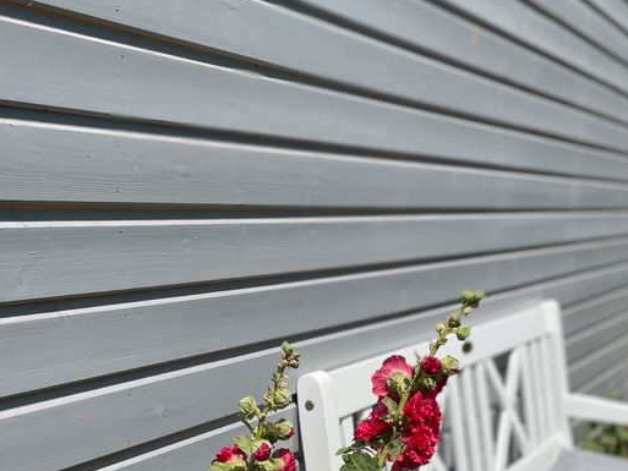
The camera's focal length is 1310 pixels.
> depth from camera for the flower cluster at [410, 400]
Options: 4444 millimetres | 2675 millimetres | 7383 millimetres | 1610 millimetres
1610 millimetres
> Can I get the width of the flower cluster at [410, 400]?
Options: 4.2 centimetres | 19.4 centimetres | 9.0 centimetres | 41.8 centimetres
9.0 centimetres
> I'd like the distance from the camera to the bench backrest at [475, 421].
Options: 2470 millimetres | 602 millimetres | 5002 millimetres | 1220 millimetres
2470 millimetres
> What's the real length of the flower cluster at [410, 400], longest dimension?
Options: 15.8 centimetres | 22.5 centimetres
22.5 centimetres
